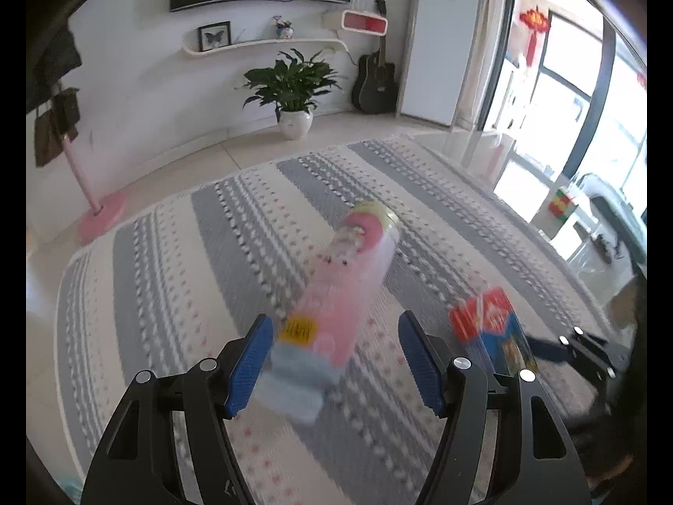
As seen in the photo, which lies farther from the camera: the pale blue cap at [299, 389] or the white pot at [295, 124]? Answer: white pot
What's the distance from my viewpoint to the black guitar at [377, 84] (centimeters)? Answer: 142.2
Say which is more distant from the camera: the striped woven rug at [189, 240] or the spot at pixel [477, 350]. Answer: striped woven rug at [189, 240]
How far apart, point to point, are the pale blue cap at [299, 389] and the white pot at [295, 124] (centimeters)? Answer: 129.8
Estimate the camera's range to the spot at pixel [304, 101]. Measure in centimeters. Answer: 104.5
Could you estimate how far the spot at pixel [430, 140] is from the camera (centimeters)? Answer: 43.1
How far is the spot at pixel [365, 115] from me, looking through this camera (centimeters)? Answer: 160.5
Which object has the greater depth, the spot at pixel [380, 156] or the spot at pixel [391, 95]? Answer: spot at pixel [391, 95]
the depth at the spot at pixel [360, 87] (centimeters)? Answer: 141.6
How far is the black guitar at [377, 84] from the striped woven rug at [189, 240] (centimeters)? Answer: 181.0
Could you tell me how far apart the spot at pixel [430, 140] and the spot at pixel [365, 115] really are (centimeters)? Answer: 144.5
